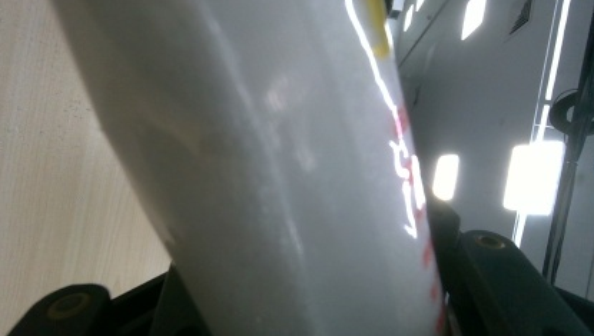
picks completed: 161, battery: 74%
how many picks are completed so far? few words 161 picks
Which is further into the scene, pixel (x=112, y=253) or the bag @ (x=281, y=176)? Pixel (x=112, y=253)
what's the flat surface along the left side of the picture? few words a light wood-grain surface
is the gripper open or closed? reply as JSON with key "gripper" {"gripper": "open"}
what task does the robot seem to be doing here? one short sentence It seems to be picking up or handling a shiny white plastic package with the gripper.
